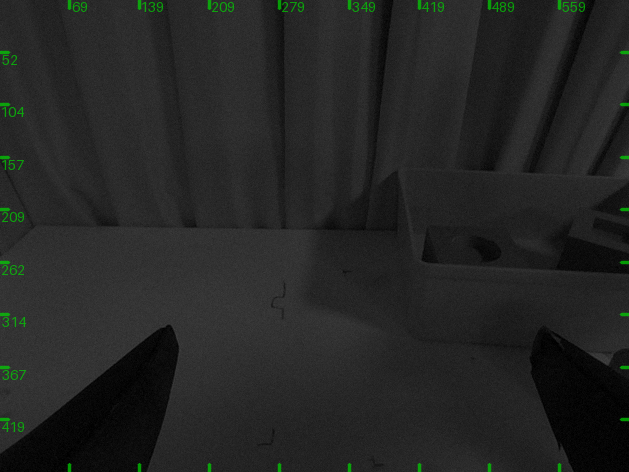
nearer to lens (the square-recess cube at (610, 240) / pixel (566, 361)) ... Pixel (566, 361).
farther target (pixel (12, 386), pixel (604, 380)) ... Pixel (12, 386).
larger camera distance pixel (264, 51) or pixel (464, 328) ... Pixel (264, 51).
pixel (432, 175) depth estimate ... 0.594 metres.
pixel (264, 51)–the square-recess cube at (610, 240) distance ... 0.443 metres.
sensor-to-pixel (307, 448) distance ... 0.356 metres.
